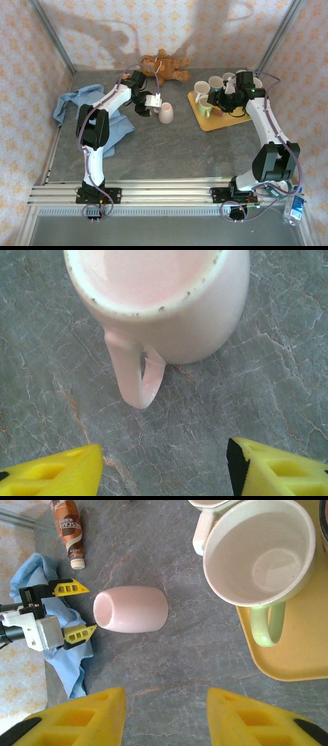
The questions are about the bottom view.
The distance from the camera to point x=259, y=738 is 6 cm.
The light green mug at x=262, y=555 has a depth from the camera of 23 cm.
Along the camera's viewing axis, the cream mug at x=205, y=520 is 18 cm out.
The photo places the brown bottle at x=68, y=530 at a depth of 47 cm.
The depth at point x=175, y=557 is 33 cm.
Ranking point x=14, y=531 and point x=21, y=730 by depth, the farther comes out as point x=14, y=531.
